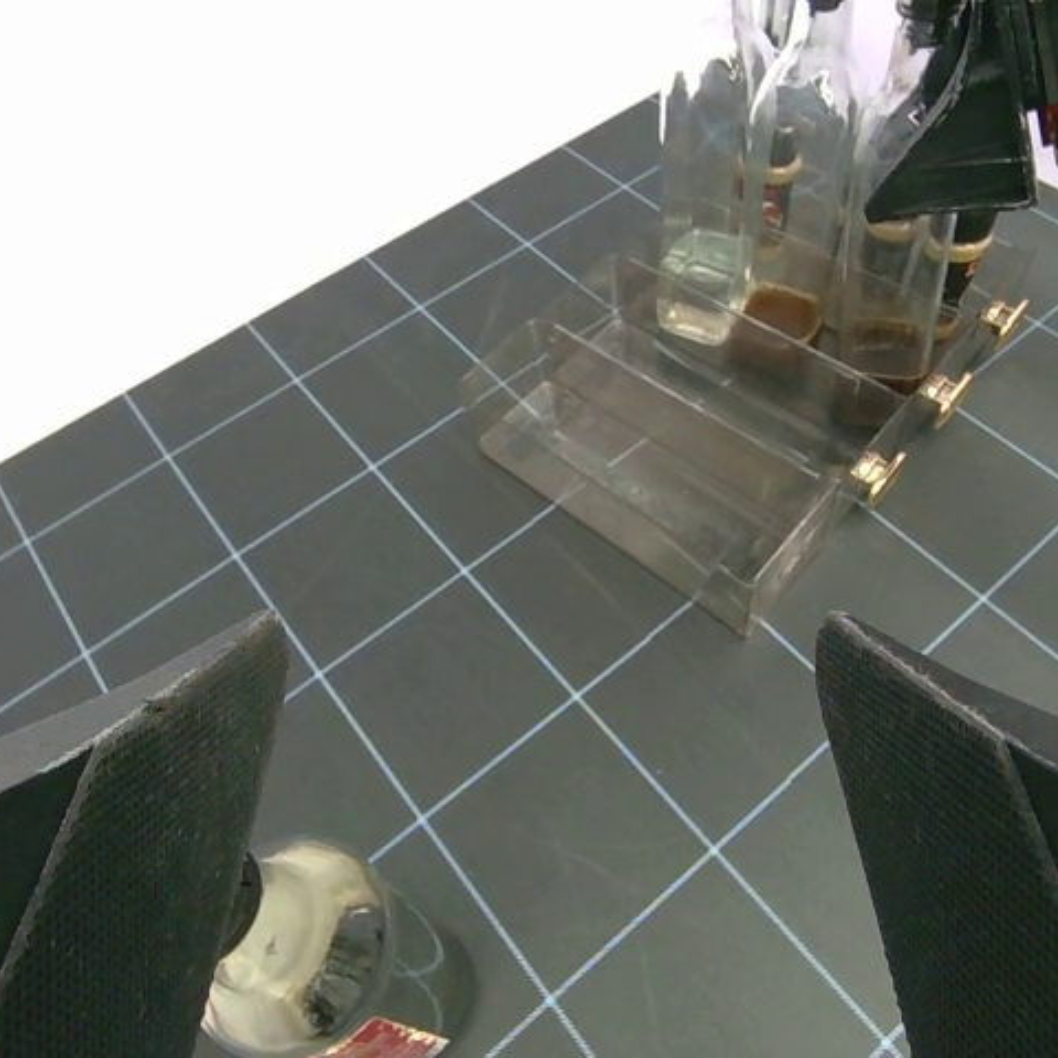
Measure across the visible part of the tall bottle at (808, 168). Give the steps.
True span ≈ 5.6 cm
Opposite edges: (750, 160), (850, 174)
Apparent span = √((850 - 750)² + (174 - 160)²) = 101 px
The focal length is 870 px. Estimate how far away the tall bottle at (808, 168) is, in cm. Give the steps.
Distance from the camera = focal length · true span / apparent span = 870 · 5.6 / 101 = 48.2 cm
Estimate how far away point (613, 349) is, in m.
0.622
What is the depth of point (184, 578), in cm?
54.4
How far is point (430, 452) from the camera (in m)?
0.583
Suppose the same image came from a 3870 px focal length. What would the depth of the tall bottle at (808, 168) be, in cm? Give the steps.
Distance from the camera = focal length · true span / apparent span = 3870 · 5.6 / 101 = 214.6 cm
